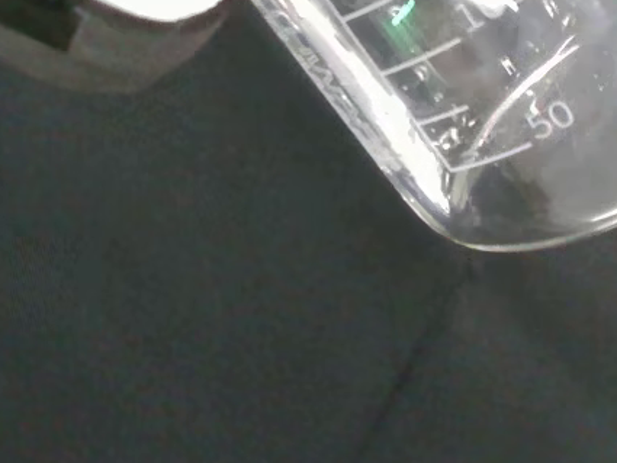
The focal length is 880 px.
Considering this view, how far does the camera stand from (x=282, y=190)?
27.6 cm

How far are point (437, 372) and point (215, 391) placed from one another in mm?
86

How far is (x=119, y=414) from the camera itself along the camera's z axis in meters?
0.241

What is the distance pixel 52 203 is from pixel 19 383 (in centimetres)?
4.7

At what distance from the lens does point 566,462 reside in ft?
1.105

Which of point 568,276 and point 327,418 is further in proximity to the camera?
point 568,276

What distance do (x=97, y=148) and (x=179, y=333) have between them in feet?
0.187

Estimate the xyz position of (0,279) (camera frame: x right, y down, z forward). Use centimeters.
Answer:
(-7.9, 1.2, 22.7)

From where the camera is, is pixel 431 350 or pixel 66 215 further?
pixel 431 350

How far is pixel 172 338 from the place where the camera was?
25.1cm

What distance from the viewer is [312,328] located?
0.278 meters

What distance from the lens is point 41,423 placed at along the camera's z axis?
229mm

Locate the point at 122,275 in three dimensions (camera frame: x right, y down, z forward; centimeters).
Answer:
(-5.1, 1.2, 24.5)

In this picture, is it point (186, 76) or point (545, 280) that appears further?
point (545, 280)

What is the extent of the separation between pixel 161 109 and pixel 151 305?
2.23 inches

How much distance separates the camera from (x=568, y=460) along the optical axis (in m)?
0.337

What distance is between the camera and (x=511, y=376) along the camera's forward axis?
325 mm
